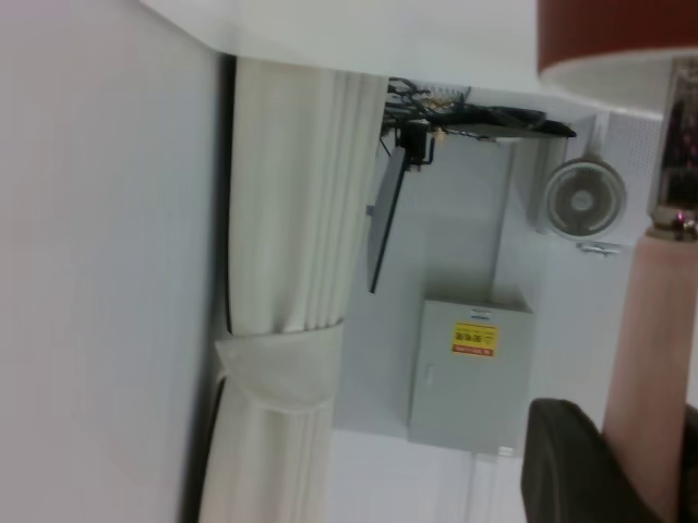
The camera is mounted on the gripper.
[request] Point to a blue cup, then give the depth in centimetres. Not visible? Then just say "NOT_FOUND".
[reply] NOT_FOUND
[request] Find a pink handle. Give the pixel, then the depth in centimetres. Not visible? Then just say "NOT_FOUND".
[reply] x=652, y=359, 10.3 centimeters
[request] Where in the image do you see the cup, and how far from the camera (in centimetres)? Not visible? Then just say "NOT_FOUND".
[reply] x=616, y=33, 9.0 centimeters
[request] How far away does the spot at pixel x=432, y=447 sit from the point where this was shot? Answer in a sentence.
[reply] That's 441.1 centimeters.
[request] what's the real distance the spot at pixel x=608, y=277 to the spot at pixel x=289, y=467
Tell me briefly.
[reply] 351.5 centimeters
